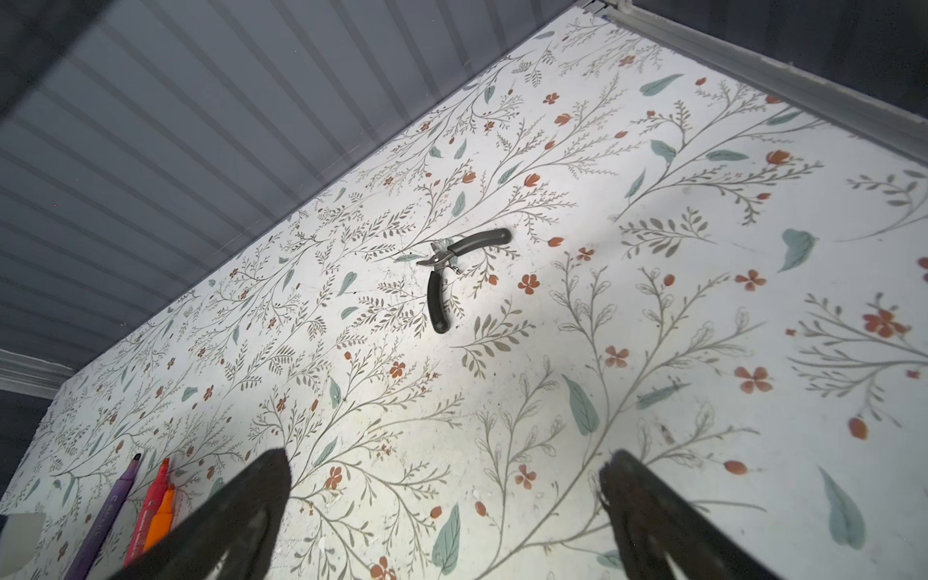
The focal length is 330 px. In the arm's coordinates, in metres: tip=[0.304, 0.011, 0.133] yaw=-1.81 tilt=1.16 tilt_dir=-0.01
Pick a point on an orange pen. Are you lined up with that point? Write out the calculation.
Orange pen: pixel (162, 518)
Where the gripper would land if it went straight down: (545, 502)
Offset right in the picture ≈ -0.375 m
Offset up in the picture ≈ 0.002 m
Picture right, in the arm's axes = (cos(yaw), sin(yaw)) = (cos(-1.81), sin(-1.81)) = (-0.237, -0.972)
Picture up, in the arm's axes = (-sin(yaw), cos(yaw)) = (0.972, -0.237)
Move = offset right · picture right + offset up · picture up = -0.375 · (-0.237, -0.972) + 0.002 · (0.972, -0.237) = (0.091, 0.364) m
Goal = tip + move = (0.304, 0.011) + (0.091, 0.364) = (0.395, 0.375) m
Length of the move = √(0.091² + 0.364²) = 0.375 m
Lined up (within 0.02 m)? 0.375 ≥ 0.02, so no
